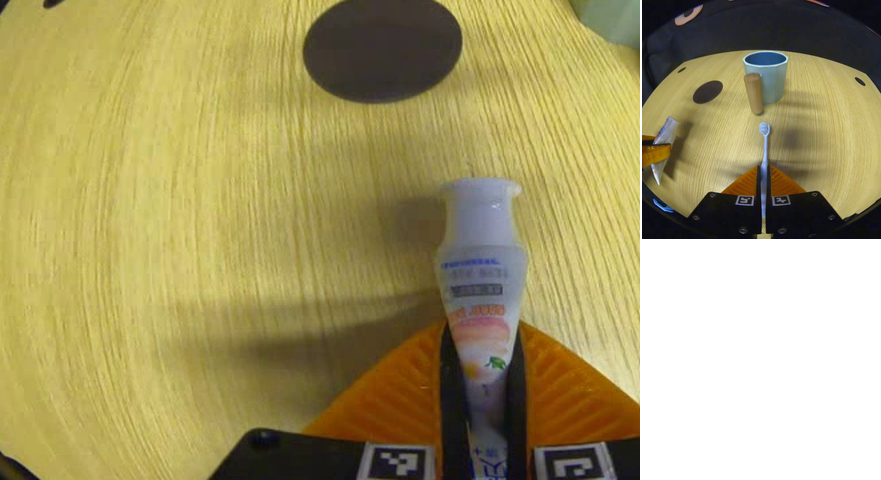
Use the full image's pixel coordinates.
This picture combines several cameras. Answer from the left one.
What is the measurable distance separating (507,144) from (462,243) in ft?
0.325

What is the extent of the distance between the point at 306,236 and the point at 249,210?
3.7cm

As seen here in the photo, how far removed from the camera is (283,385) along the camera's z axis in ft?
0.656

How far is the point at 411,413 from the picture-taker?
97 mm

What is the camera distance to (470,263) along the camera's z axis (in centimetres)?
12.5

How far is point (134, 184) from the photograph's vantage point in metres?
0.251

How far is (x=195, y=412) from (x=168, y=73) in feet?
0.778

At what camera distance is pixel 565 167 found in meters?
0.184

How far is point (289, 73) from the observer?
0.240 metres

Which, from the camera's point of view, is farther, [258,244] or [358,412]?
[258,244]

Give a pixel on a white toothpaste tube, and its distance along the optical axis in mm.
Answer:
(479, 266), 123 mm

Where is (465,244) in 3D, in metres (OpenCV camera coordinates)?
(0.045, 0.002, 0.129)

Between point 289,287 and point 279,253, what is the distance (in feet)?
0.063

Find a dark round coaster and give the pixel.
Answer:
[381, 45]

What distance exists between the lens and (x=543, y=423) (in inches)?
3.27

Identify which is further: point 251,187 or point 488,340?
point 251,187

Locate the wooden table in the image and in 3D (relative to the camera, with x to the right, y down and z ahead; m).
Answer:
(162,199), at (-0.094, -0.021, 0.241)

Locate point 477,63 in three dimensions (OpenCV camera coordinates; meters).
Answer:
(0.085, -0.114, 0.210)

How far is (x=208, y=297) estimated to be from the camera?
0.220m

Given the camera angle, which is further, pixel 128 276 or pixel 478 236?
pixel 128 276
